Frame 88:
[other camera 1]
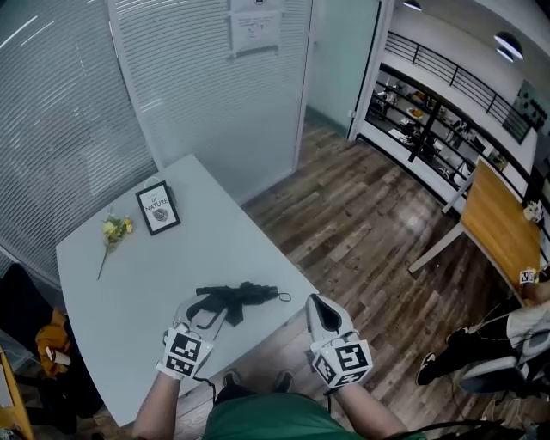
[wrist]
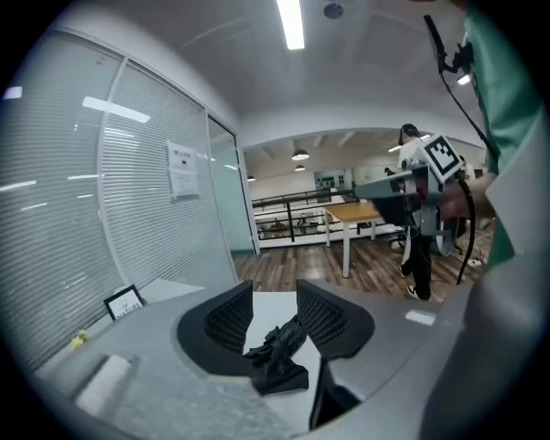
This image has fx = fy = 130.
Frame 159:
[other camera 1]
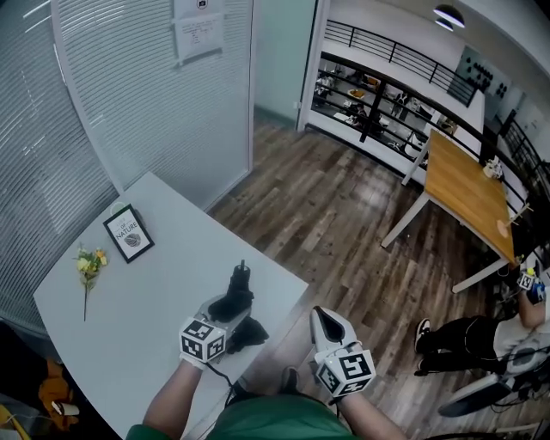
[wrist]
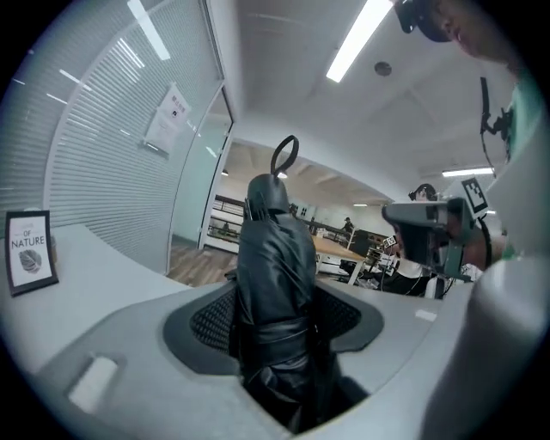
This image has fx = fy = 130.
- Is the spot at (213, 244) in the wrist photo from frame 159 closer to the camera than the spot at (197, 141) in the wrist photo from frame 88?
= no
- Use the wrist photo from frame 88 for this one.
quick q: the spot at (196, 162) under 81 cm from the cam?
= no
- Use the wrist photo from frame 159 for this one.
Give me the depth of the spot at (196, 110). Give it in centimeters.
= 91.5
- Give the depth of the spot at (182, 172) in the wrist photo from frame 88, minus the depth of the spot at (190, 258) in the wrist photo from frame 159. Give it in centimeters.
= -81.6
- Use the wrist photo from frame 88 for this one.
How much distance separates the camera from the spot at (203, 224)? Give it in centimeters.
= 121.2
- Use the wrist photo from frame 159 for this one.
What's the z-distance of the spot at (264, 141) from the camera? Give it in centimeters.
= 223.9
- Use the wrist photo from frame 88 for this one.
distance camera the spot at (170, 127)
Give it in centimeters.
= 78.9
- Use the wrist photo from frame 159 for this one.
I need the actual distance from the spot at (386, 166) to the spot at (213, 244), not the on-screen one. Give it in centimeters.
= 439.4
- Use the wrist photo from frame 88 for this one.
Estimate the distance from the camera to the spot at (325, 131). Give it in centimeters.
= 203.3
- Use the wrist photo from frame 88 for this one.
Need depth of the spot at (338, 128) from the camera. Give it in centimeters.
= 193.2
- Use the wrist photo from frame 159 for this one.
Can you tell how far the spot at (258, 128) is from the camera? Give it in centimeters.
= 220.5
